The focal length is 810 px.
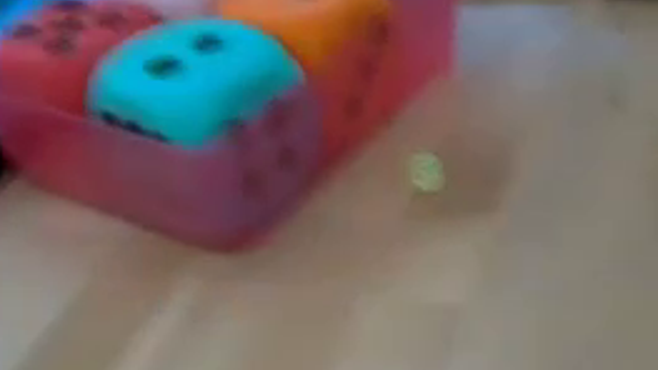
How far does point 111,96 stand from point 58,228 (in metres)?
0.096

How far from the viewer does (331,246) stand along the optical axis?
0.413 meters

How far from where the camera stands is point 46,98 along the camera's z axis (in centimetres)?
42.2

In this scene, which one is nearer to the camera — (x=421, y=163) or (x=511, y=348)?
(x=511, y=348)

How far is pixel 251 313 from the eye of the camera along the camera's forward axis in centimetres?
38.6

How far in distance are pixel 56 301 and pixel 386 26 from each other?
22.3 cm

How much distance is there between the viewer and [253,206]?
410 millimetres

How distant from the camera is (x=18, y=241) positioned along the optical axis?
449 millimetres

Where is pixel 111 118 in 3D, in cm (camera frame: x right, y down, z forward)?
(-10.2, -3.0, 40.3)

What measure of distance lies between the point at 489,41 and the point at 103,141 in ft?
0.901

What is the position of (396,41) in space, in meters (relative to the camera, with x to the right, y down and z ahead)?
(0.039, -0.080, 0.470)

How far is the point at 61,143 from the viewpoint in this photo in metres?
0.423

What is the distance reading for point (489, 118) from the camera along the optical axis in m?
0.481

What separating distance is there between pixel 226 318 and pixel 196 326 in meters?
0.014

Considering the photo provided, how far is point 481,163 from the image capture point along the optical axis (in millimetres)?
445

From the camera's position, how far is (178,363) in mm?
368

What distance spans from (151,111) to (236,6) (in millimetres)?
88

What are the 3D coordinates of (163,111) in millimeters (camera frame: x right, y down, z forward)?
(-73, -32, 381)

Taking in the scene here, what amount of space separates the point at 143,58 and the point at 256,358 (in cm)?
15.4

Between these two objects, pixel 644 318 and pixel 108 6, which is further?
pixel 108 6

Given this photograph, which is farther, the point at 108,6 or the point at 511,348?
the point at 108,6
